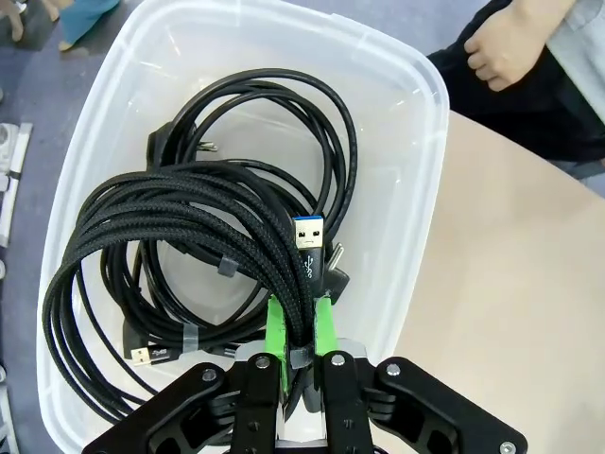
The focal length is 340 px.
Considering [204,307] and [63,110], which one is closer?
[204,307]

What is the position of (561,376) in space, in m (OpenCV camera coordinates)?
(0.368, 0.203, 0.354)

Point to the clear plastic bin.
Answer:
[417, 104]

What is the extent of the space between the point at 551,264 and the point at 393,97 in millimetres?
300

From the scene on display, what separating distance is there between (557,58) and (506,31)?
93 millimetres

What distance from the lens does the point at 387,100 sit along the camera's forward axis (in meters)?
0.229

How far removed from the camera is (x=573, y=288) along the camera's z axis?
349 millimetres

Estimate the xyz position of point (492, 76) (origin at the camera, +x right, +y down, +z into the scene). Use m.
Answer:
(0.266, -0.220, 0.392)

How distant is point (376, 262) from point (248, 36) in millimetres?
179

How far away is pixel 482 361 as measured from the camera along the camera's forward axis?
13.02 inches

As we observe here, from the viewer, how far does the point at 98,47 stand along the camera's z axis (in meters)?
1.052

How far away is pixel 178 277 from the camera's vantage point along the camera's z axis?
0.894ft

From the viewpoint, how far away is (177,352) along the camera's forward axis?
8.67 inches

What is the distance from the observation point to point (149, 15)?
0.558 feet

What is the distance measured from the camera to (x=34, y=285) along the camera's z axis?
3.455 ft

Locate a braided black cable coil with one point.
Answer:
[160,227]

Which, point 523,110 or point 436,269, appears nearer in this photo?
point 436,269

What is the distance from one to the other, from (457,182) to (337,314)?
6.93 inches

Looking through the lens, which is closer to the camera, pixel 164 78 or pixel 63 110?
pixel 164 78
